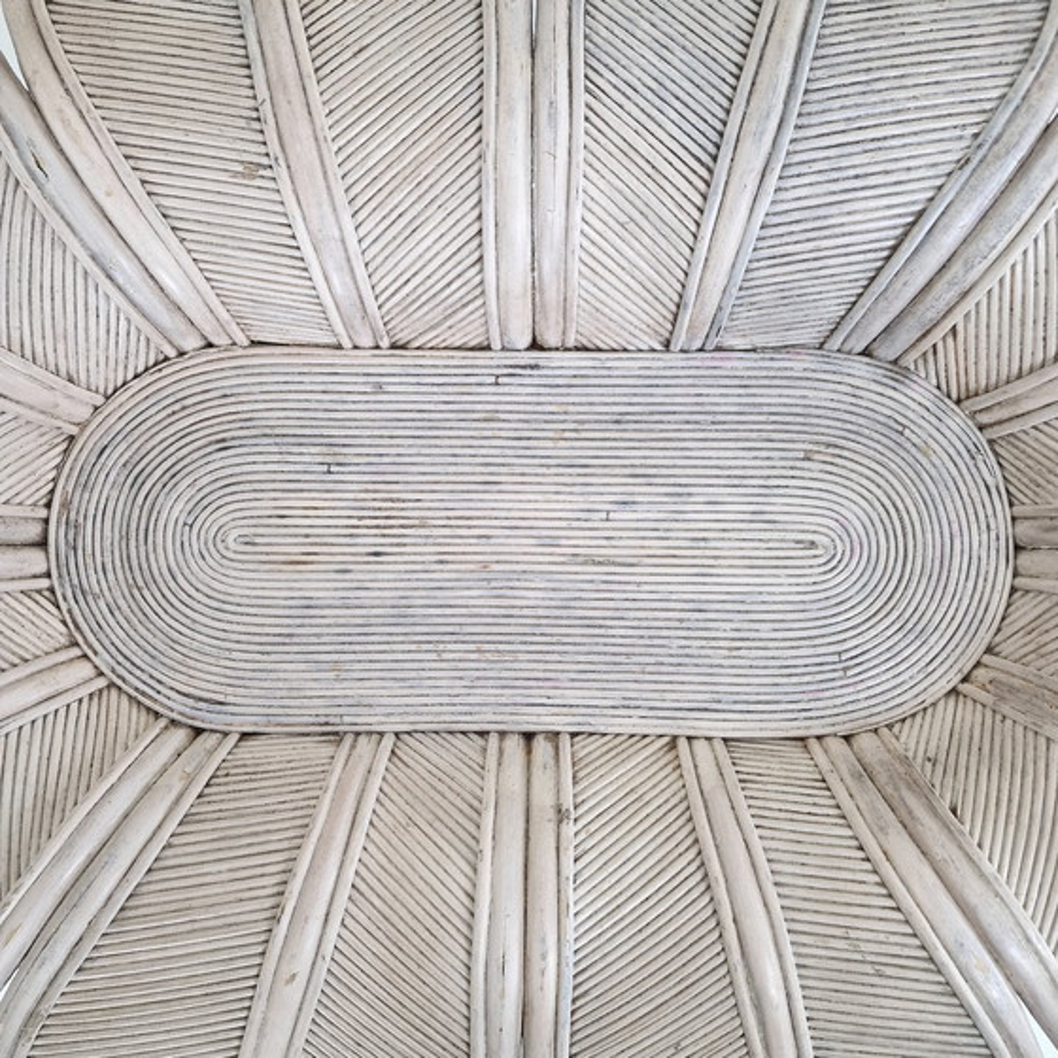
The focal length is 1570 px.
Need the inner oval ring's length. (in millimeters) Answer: Around 450 millimeters
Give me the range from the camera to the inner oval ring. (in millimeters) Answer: Around 735 millimeters
